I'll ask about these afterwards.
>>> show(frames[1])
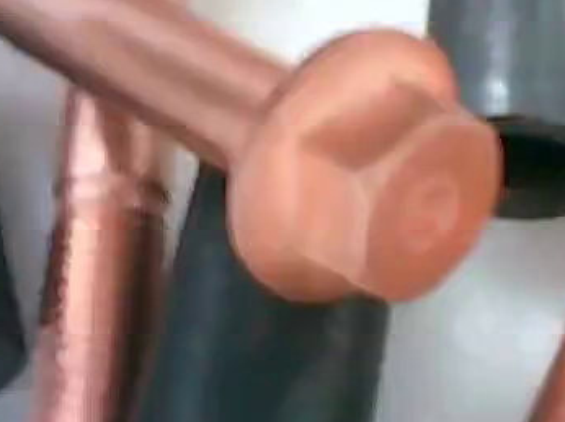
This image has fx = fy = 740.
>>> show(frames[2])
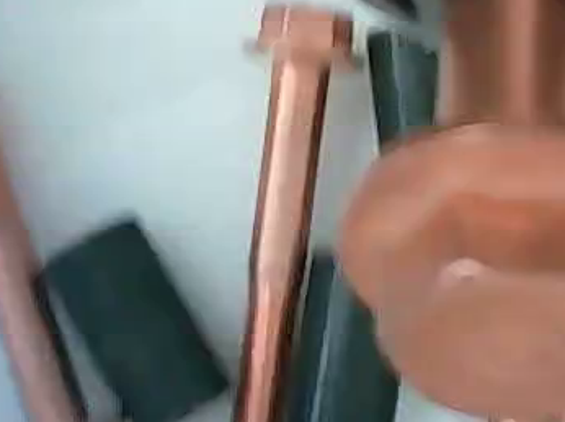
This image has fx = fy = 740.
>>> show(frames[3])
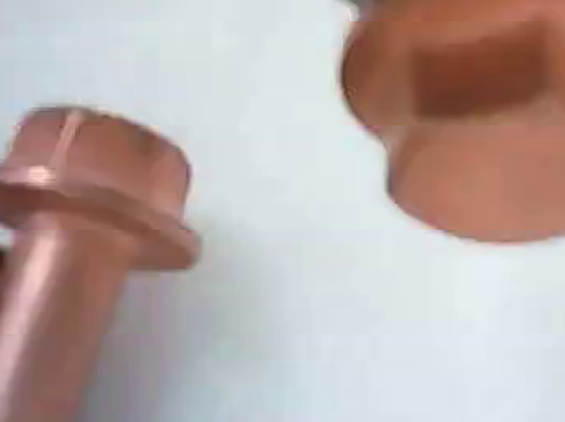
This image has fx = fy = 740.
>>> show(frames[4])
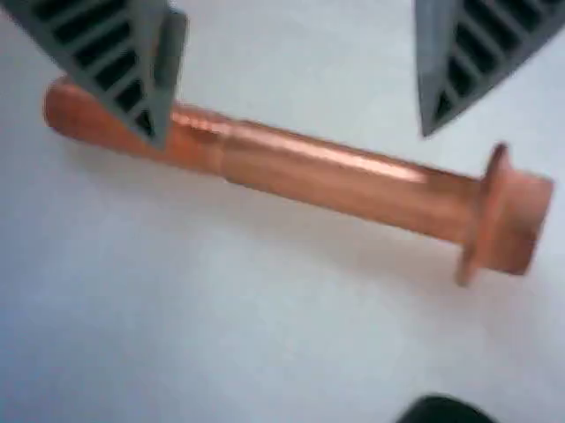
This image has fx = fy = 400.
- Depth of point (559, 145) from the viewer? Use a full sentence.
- The z-distance from the camera to point (559, 145) is 0.123 metres.
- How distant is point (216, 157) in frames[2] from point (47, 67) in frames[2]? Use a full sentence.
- In the real scene, point (47, 67) in frames[2] and point (216, 157) in frames[2] are separated by 0.070 metres, point to point.
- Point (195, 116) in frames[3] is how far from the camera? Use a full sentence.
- The z-distance from the camera to point (195, 116) in frames[3] is 0.161 metres.
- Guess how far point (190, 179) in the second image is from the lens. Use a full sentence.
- Measured from the camera, point (190, 179) in the second image is 0.276 metres away.
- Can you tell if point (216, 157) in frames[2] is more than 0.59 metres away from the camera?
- No
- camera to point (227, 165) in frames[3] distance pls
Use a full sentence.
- The estimated depth of point (227, 165) in frames[3] from the camera is 0.167 metres.
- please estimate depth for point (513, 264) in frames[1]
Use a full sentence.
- The scene depth at point (513, 264) in frames[1] is 0.169 metres.
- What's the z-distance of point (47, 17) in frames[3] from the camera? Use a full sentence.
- The estimated depth of point (47, 17) in frames[3] from the camera is 0.153 metres.
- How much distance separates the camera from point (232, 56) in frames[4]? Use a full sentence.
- From the lens, point (232, 56) in frames[4] is about 0.136 metres away.
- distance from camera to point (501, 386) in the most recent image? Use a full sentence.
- The distance from the camera to point (501, 386) in the most recent image is 0.182 metres.
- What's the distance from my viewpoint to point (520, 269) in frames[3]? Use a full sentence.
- Looking through the camera, point (520, 269) in frames[3] is about 0.176 metres away.
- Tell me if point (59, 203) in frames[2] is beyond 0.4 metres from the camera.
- No
